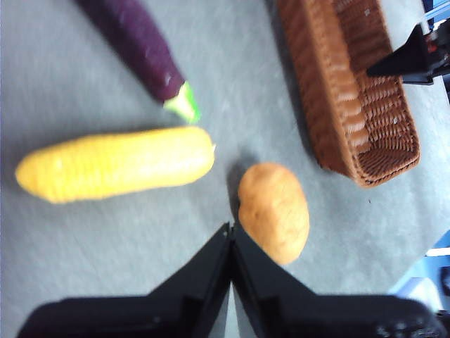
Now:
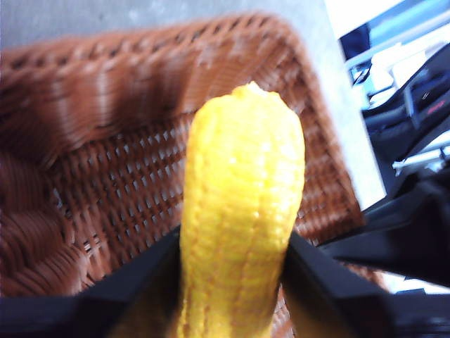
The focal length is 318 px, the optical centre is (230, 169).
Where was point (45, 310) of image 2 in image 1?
on the gripper
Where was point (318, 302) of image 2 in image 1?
on the gripper
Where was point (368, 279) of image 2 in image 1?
on the gripper
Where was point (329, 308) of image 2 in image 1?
on the gripper
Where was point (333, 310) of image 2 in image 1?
on the gripper
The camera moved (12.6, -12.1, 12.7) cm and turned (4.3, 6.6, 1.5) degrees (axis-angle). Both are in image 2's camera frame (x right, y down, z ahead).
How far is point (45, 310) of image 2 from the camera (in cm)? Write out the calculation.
In image 1: it moves with the camera, so can't triangulate
Estimated depth: about 8.4 cm
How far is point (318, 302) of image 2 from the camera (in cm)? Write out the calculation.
In image 1: it moves with the camera, so can't triangulate
Estimated depth: about 10.1 cm
